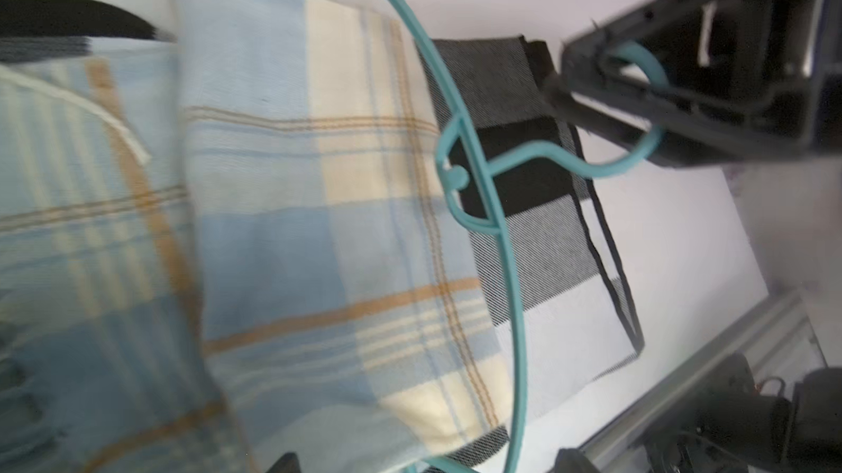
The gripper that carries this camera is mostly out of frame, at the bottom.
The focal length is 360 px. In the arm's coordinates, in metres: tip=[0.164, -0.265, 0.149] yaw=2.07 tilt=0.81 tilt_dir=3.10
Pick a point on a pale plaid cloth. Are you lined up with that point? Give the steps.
Pale plaid cloth: at (117, 439)
Where the gripper would land if lowered straight down: (347, 411)
Offset right in the image ≈ -0.092 m
Offset up in the image ≈ -0.008 m
Image right, in the arm's axes = (cos(yaw), sin(yaw)) = (cos(2.07), sin(2.07)) = (-0.479, 0.878)
Image up, in the arm's axes = (-sin(yaw), cos(yaw)) = (-0.878, -0.479)
Move = offset right × image right + offset up × image up = -0.092 × (-0.479, 0.878) + (-0.008) × (-0.878, -0.479) = (0.051, -0.077) m
New position = tip + move = (0.164, -0.265) + (0.051, -0.077) = (0.215, -0.342) m
Length of the move = √(0.051² + (-0.077)²) = 0.092 m
Lined up (within 0.02 m)? 0.092 ≥ 0.02, so no
